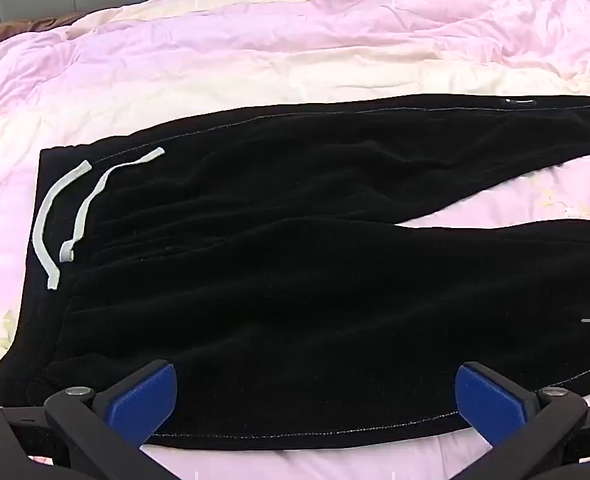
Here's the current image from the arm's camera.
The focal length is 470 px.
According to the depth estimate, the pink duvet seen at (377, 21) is 83.8 cm from the camera.
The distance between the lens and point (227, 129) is 63.7 cm.
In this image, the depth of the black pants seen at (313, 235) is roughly 49.1 cm.
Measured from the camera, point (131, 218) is 52.6 cm away.
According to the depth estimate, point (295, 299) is 44.4 cm from the camera.
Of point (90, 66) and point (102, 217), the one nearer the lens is point (102, 217).
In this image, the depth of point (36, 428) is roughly 8.1 cm.
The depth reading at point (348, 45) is 80.1 cm.
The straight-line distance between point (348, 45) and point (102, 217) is 53.6 cm.
